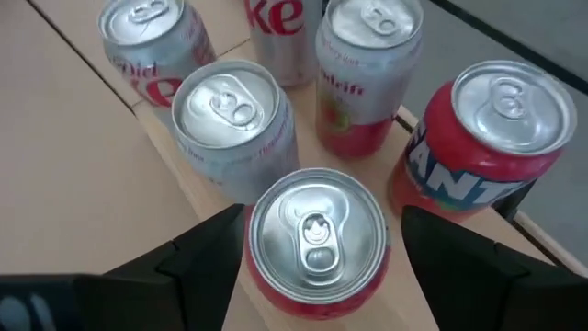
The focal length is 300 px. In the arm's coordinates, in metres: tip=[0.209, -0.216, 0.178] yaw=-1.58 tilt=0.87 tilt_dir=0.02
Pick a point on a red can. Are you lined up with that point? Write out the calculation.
Red can: at (317, 234)
Where the gripper would land if it went straight down: (326, 228)
Offset right in the image ≈ -0.004 m
Offset up in the image ≈ -0.003 m
Image right, in the arm's axes = (cos(yaw), sin(yaw)) = (cos(-1.58), sin(-1.58)) = (-0.009, -1.000)
Image up, in the arm's axes = (-sin(yaw), cos(yaw)) = (1.000, -0.009)
Move = offset right * image right + offset up * image up = -0.004 * (-0.009, -1.000) + (-0.003) * (1.000, -0.009) = (-0.003, 0.004) m
Target = tip + move = (0.209, -0.216) + (-0.003, 0.004) = (0.206, -0.212) m
Distance to move = sqrt((-0.003)^2 + 0.004^2) = 0.005 m
Lined up (within 0.02 m)? 0.005 < 0.02, so yes
